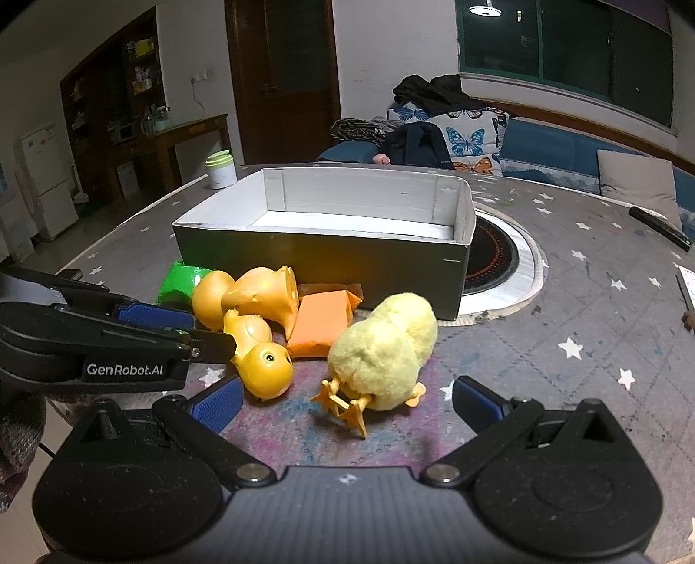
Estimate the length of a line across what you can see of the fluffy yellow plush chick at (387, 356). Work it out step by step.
Actual size ~ 8.9 cm
Edges: (342, 421), (427, 300)
Apparent size = sqrt((427 - 342)**2 + (421 - 300)**2) = 148 px
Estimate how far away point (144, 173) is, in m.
3.137
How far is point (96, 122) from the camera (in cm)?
264.3
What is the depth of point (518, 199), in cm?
47.8
